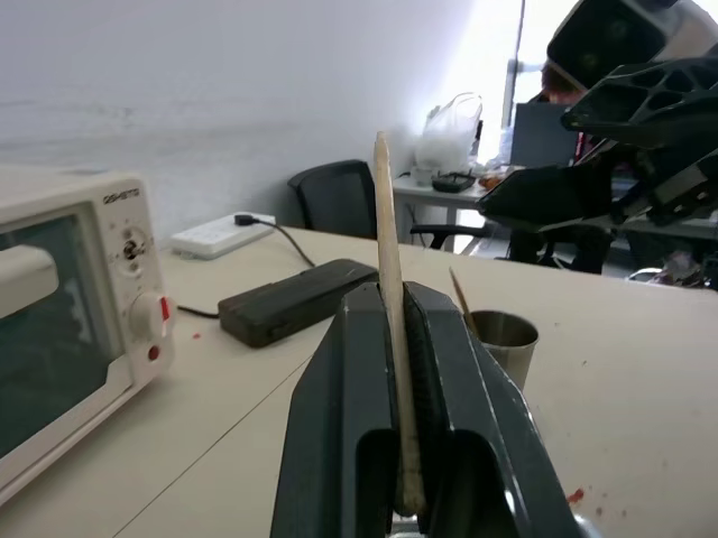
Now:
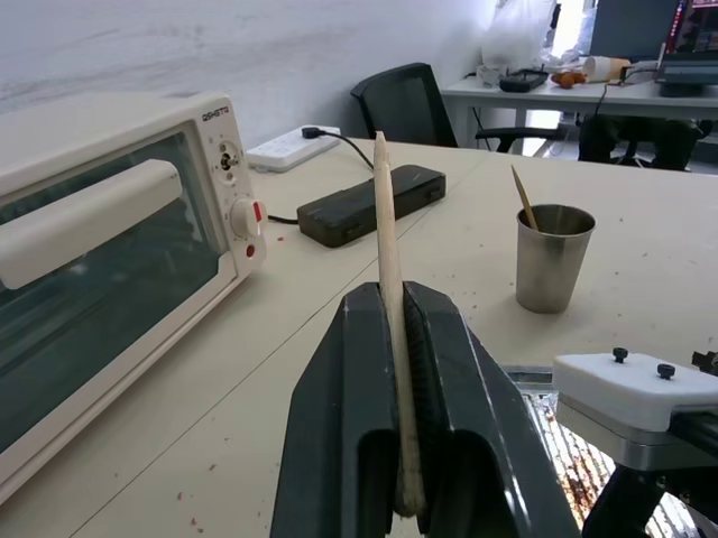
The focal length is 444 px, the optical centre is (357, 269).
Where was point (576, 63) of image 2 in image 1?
[498, 170]
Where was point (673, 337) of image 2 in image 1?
[627, 461]
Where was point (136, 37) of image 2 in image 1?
[55, 111]
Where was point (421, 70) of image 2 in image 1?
[358, 166]
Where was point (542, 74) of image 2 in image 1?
[470, 178]
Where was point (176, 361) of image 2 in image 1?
[29, 505]
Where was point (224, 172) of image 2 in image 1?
[128, 261]
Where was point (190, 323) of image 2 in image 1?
[56, 451]
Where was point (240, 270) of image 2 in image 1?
[138, 377]
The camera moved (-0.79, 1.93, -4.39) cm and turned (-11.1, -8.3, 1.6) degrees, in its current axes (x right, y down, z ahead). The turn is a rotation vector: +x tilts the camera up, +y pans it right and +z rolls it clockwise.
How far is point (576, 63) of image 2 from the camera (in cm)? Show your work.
In image 1: (498, 170)
Lens distortion: small
Corrected for the turn = (498, 170) rotated by (11.1, 8.3, -1.6) degrees = (581, 59)
Parallax in x = 581 − 576 = 5 px, too small to triangulate
Depth by eye ≈ 156.2 cm
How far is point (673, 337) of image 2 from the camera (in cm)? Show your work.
In image 1: (627, 461)
Lens distortion: small
Corrected for the turn = (627, 461) rotated by (11.1, 8.3, -1.6) degrees = (707, 371)
Parallax in x = 707 − 673 = 34 px
Pixels from centre = 707 − 357 = 350 px
Depth = (focal length × move right − pixels from centre × move ahead) ÷ parallax = (444 × (-0.79) − 350 × (-4.39)) ÷ 34 = (-350.76 − (-1536.5)) ÷ 34 = 1185.74 ÷ 34 = 34.9 cm
